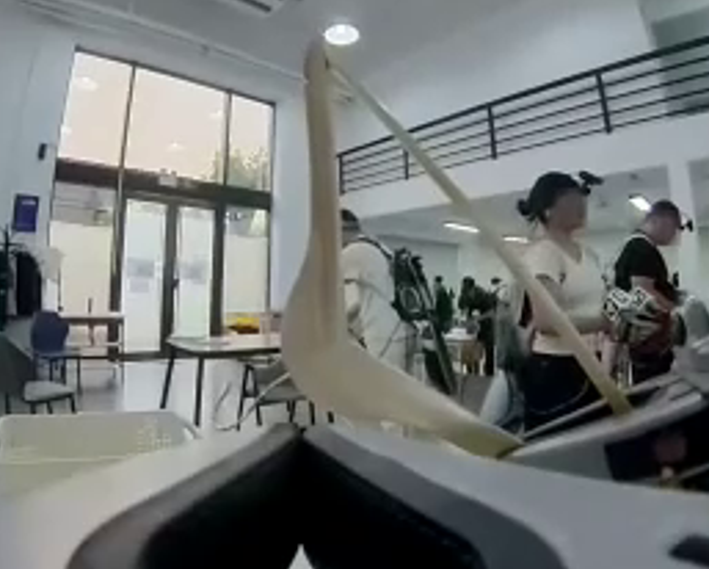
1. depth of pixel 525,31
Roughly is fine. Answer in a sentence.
In camera coordinates, pixel 525,31 has a depth of 5.2 meters.
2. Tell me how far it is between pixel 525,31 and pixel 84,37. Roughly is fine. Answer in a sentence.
Pixel 525,31 and pixel 84,37 sit about 6.3 meters from each other.
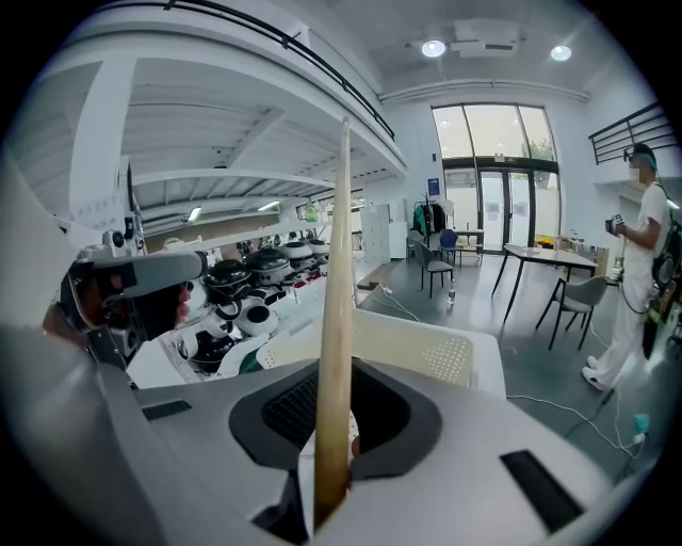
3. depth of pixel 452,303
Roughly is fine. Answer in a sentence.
In camera coordinates, pixel 452,303 has a depth of 1.9 meters.
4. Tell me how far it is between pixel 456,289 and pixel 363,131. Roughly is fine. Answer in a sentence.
Pixel 456,289 and pixel 363,131 sit about 2.9 meters from each other.
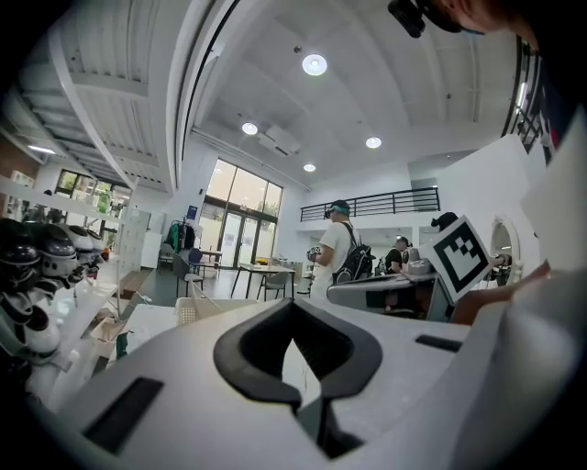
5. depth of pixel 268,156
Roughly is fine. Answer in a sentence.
In camera coordinates, pixel 268,156 has a depth of 5.9 meters.
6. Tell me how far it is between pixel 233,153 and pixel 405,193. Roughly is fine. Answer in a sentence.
Pixel 233,153 and pixel 405,193 sit about 7.0 meters from each other.
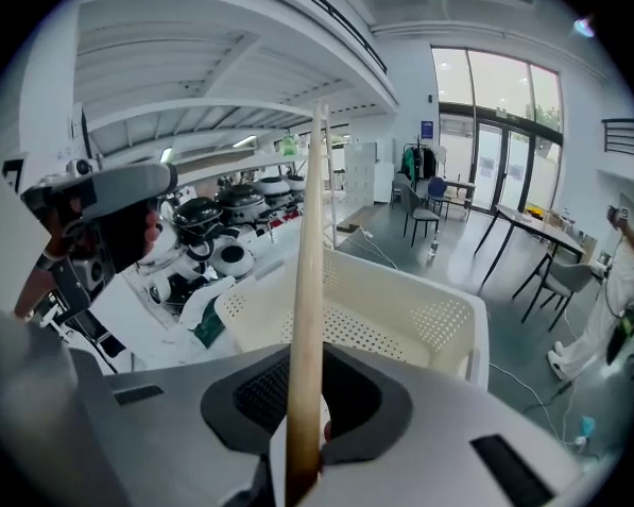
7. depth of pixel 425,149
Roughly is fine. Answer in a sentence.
In camera coordinates, pixel 425,149 has a depth of 3.2 meters.
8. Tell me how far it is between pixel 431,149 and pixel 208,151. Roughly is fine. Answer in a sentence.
Pixel 431,149 and pixel 208,151 sit about 6.4 meters from each other.
